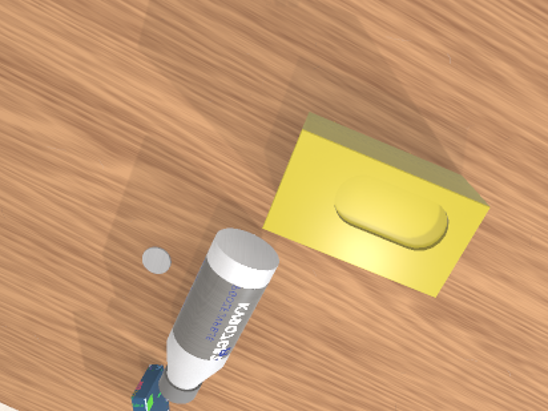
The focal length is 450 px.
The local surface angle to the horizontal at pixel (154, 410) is 89°.
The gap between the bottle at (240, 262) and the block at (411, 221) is 3.4 cm.
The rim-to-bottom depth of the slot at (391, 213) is 0.4 cm.
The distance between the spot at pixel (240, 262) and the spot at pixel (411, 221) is 10.5 cm.
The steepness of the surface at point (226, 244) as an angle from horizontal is 89°.
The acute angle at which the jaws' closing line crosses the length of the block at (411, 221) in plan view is 21°.
